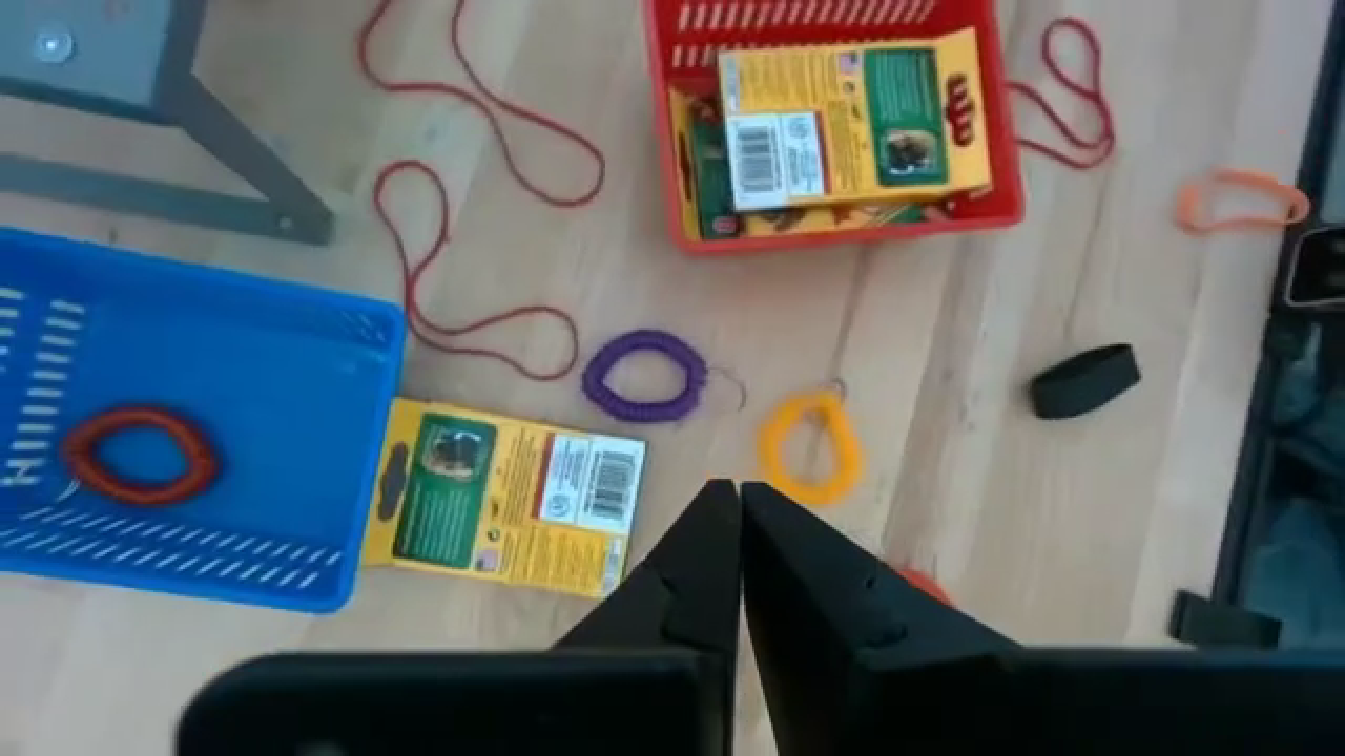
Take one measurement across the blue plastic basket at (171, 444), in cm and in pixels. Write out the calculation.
True size ≈ 11.2 cm
Edge pixels: (156, 589), (205, 267)
Size in pixels = √((205 − 156)² + (589 − 267)²) = 326 px
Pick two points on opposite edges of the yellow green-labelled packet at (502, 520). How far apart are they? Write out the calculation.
True size ≈ 6.9 cm
Edge pixels: (493, 579), (518, 417)
Size in pixels = √((518 − 493)² + (579 − 417)²) = 164 px
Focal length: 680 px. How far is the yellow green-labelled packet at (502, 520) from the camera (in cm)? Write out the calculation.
Distance from the camera = focal length × true size ÷ size in pixels = 680 × 6.9 ÷ 164 = 28.6 cm
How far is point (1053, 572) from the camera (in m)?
0.339
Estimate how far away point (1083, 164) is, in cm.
35.6
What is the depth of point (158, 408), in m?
0.282
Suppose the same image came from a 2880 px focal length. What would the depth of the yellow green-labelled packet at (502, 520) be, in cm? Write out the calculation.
Distance from the camera = focal length × true size ÷ size in pixels = 2880 × 6.9 ÷ 164 = 121.2 cm
